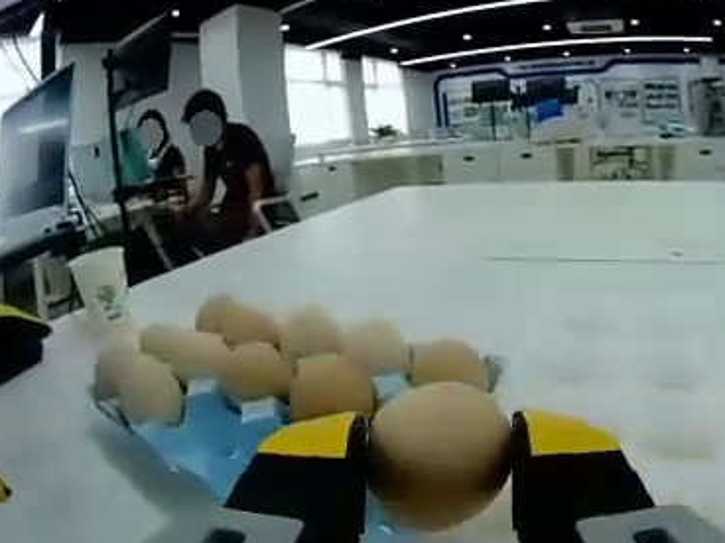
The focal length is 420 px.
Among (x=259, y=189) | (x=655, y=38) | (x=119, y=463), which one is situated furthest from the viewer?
(x=655, y=38)

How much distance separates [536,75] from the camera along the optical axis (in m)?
4.978

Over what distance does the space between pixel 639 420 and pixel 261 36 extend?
16.024 ft

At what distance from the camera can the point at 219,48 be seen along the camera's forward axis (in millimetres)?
3901

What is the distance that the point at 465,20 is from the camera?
478.2cm

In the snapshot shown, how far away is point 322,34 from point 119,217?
182.52 inches

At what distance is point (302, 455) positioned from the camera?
86 millimetres

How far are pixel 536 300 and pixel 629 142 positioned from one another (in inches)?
107.71

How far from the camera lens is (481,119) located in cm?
523.4

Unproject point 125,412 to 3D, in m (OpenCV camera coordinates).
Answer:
(-0.139, 0.083, 0.202)

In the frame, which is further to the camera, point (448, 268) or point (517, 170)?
point (517, 170)

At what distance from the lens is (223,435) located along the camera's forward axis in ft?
0.637

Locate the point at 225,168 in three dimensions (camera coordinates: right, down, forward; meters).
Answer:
(-0.735, -0.519, 2.067)

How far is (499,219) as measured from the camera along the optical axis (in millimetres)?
654

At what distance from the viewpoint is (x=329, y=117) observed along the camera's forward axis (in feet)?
18.152

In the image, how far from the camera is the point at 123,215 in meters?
1.626

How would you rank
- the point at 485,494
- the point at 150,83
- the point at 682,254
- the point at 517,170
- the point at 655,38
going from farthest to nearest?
the point at 655,38
the point at 517,170
the point at 150,83
the point at 682,254
the point at 485,494

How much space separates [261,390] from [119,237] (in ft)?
6.413

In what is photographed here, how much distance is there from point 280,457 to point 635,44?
6371 millimetres

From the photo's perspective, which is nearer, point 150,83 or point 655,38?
point 150,83

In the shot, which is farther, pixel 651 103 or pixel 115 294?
pixel 651 103

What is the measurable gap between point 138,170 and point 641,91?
18.501 feet

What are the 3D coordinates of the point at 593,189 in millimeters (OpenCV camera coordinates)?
(499, -172, 791)
